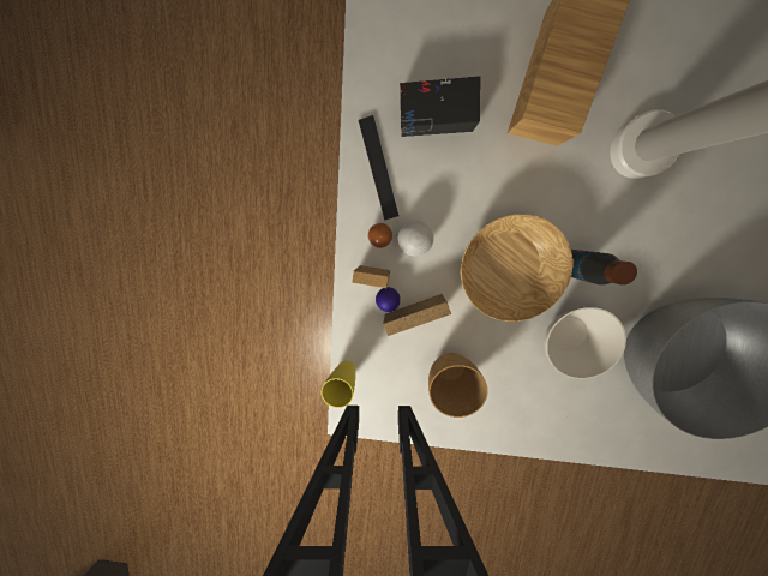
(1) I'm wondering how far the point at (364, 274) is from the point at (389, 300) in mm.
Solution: 65
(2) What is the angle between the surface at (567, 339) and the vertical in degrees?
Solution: 90
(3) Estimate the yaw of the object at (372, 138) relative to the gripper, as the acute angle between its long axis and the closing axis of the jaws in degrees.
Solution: 74
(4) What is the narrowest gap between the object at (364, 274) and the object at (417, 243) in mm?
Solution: 40
